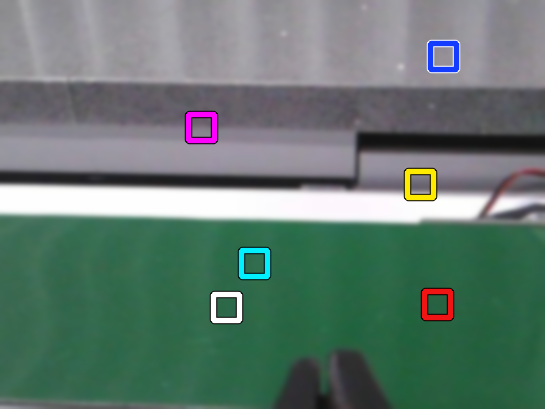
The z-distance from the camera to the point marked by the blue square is 22.9 inches.
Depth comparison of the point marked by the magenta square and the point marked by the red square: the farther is the point marked by the magenta square.
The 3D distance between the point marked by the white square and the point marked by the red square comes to 3.8 inches.
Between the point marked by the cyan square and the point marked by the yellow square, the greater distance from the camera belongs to the point marked by the yellow square.
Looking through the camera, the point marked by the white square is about 12.6 inches away.
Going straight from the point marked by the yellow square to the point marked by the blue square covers 4.4 inches.
